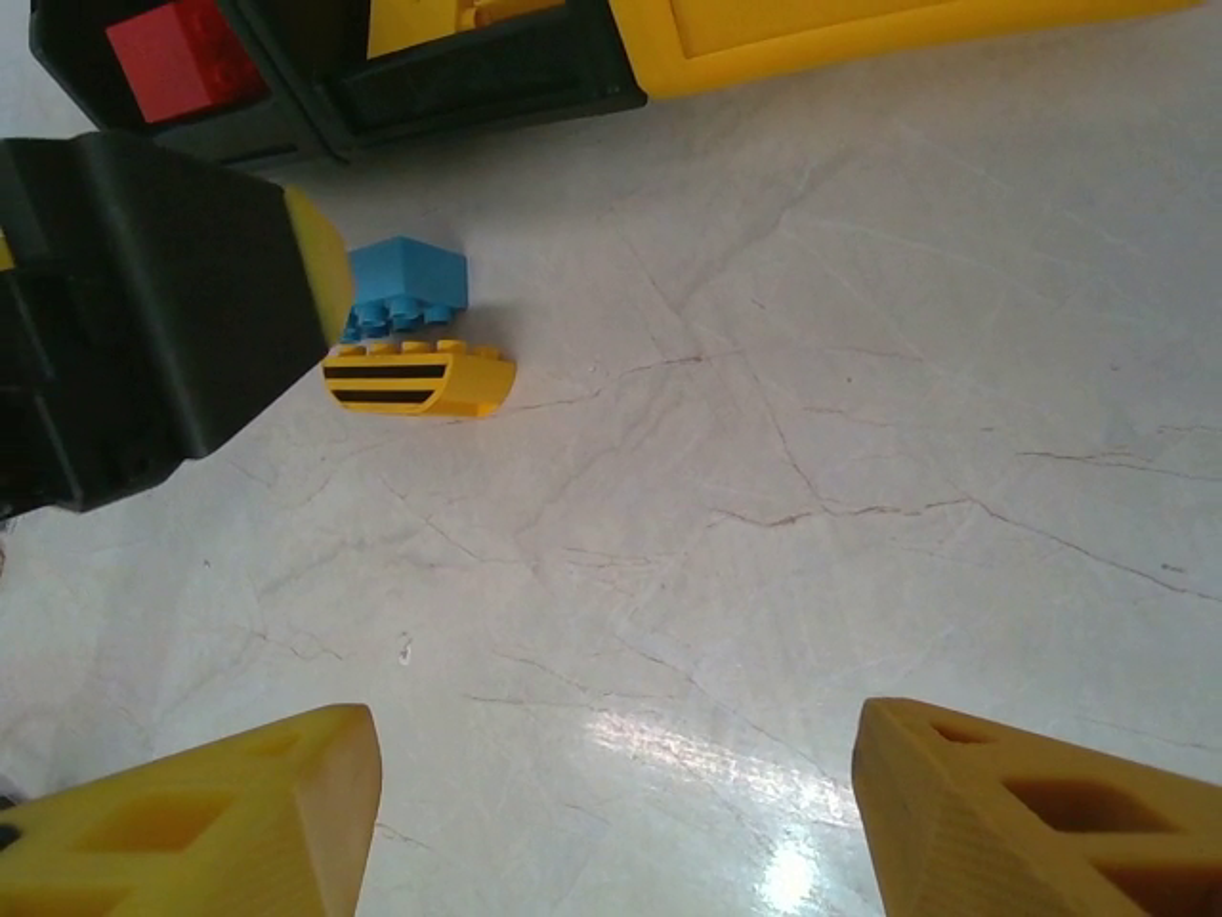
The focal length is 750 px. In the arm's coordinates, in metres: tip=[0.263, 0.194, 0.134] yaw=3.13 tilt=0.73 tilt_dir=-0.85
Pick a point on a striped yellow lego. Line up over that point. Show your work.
Striped yellow lego: pixel (447, 381)
Where the gripper would land: (851, 613)
Error right in the picture ≈ -0.113 m
Error up in the picture ≈ 0.069 m
Picture right, in the arm's axes = (cos(yaw), sin(yaw)) = (cos(3.13), sin(3.13)) = (-1.000, 0.012)
Picture up, in the arm's axes = (-sin(yaw), cos(yaw)) = (-0.012, -1.000)
Move = error right · picture right + error up · picture up = -0.113 · (-1.000, 0.012) + 0.069 · (-0.012, -1.000) = (0.112, -0.070) m
Target = tip + move = (0.263, 0.194) + (0.112, -0.070) = (0.375, 0.124) m
Distance to move = √(0.112² + (-0.070)²) = 0.132 m
Lined up before the move (within 0.02 m)? 0.132 ≥ 0.02, so no
